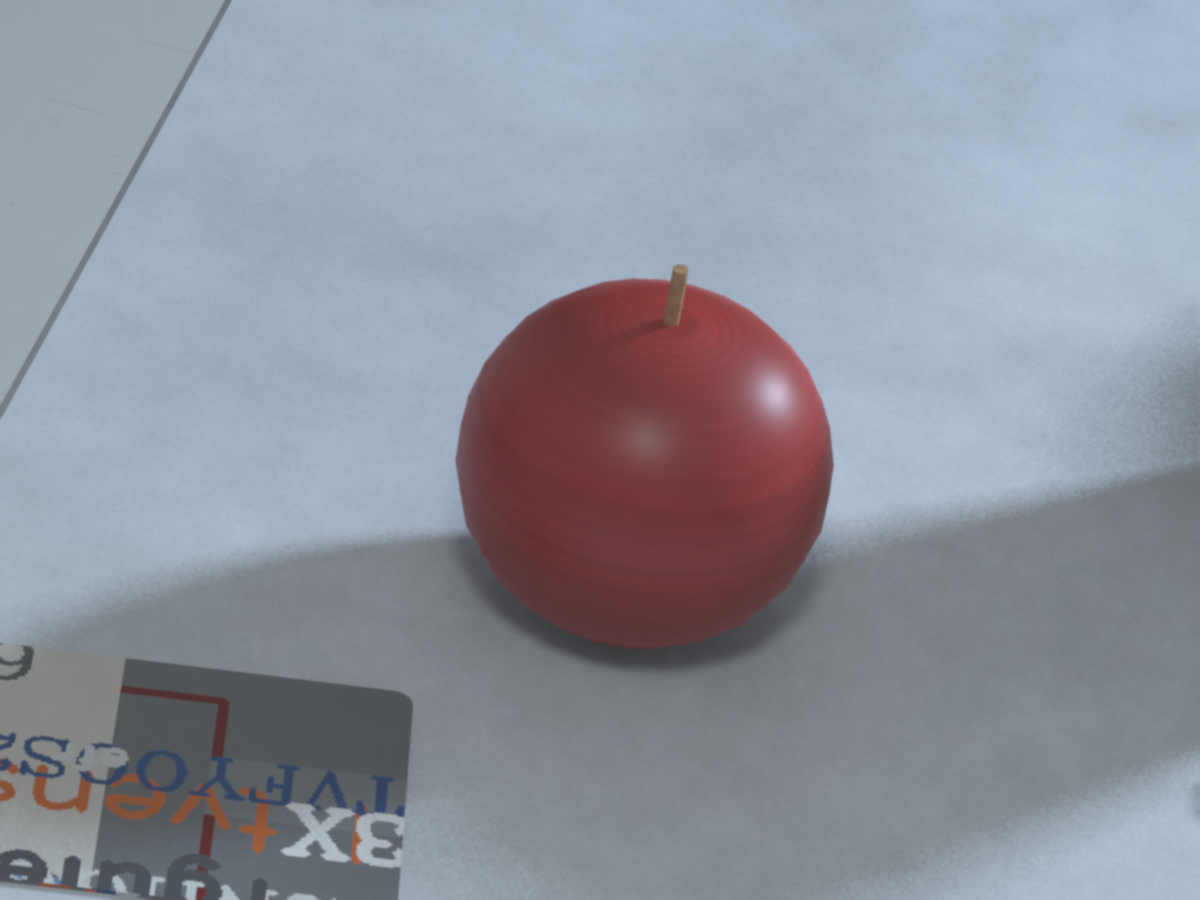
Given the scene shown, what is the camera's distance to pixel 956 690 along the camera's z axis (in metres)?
0.747

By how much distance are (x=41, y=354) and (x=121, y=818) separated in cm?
12.0

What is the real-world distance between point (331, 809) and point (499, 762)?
0.030 m

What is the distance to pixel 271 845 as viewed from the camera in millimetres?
692

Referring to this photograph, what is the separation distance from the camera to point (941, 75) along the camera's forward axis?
0.902 meters

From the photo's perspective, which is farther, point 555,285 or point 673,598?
point 555,285

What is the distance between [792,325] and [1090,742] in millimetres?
117

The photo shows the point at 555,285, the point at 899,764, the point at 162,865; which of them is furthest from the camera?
the point at 555,285

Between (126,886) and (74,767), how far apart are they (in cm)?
2.7

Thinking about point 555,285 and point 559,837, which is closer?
point 559,837

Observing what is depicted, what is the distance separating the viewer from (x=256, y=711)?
717 millimetres

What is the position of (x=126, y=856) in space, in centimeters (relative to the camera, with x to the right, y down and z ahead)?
(-7.0, 6.0, 68.6)

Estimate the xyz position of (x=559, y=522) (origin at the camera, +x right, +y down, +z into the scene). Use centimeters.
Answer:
(-0.6, 1.1, 71.2)

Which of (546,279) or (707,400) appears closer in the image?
(707,400)

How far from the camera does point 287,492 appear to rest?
0.764m

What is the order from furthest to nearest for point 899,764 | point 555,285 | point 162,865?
point 555,285, point 899,764, point 162,865

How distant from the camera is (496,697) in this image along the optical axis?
0.729 metres

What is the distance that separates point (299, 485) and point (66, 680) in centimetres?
6.7

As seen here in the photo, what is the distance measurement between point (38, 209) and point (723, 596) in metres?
1.253

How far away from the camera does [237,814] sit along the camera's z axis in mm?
697

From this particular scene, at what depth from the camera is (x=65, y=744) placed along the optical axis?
704mm

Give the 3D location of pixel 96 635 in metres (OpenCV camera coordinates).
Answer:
(-0.079, 0.029, 0.727)

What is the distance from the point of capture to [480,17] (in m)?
0.894
